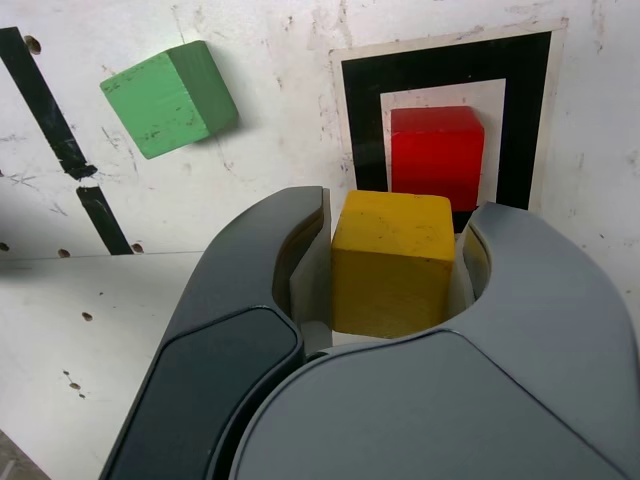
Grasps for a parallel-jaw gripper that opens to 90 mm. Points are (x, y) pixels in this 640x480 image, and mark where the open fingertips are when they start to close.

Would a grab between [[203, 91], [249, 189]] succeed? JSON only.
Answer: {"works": false, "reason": "finger_hits_object"}

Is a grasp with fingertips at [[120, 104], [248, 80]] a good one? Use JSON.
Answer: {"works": true}

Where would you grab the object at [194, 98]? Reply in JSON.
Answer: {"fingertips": [[150, 38], [205, 146]]}

